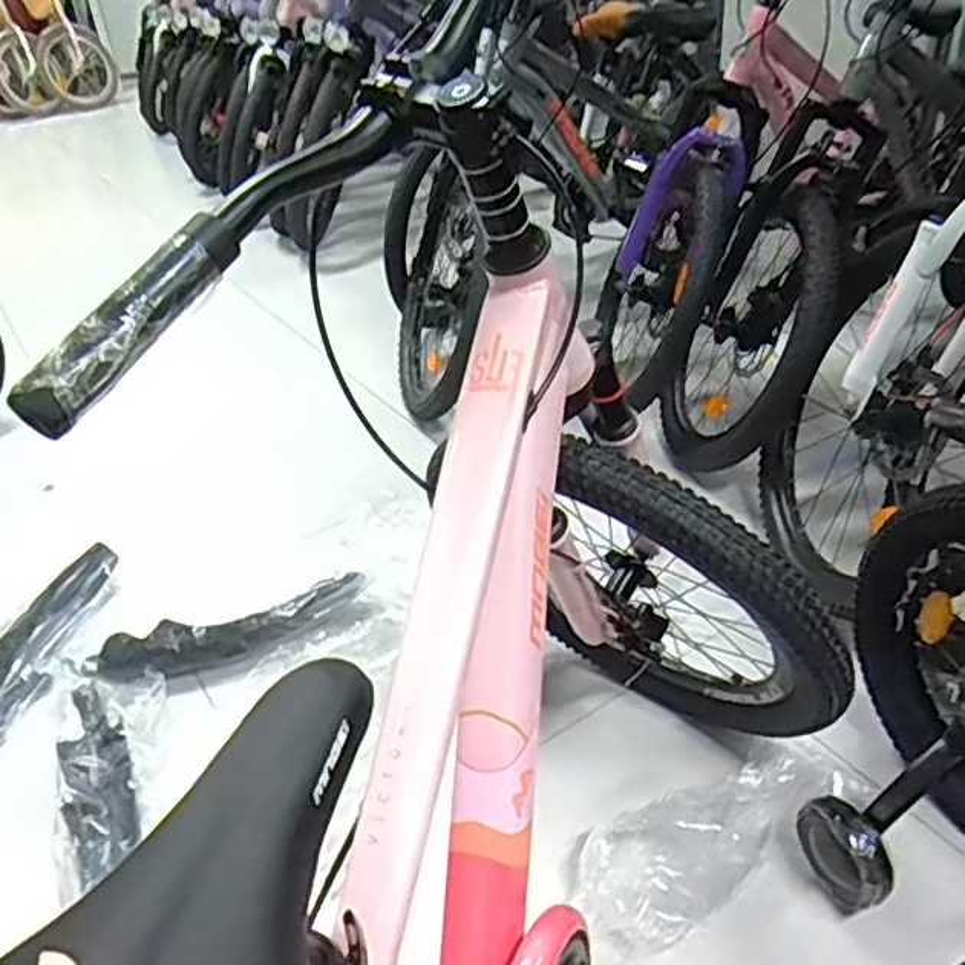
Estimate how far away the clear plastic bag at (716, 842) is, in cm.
96.8
